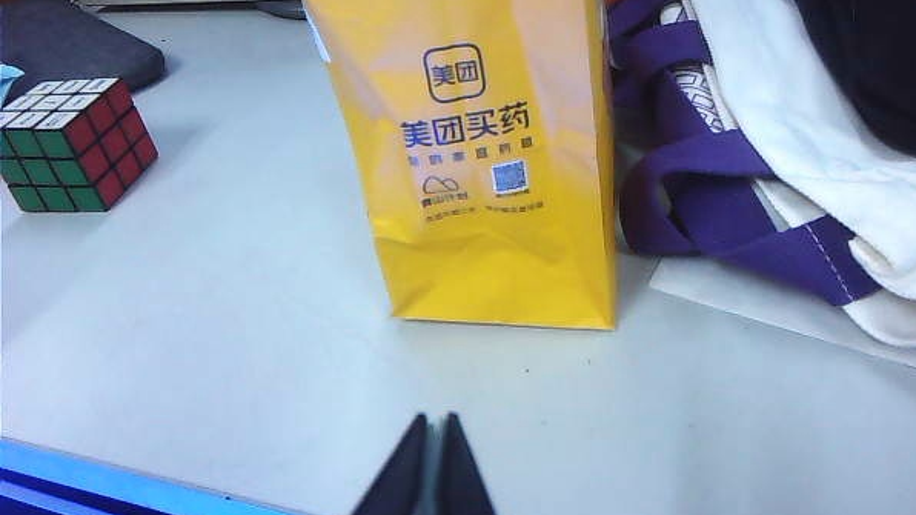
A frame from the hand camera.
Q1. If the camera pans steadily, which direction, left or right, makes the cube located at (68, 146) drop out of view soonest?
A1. Right

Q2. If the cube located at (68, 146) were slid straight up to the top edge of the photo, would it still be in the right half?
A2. No

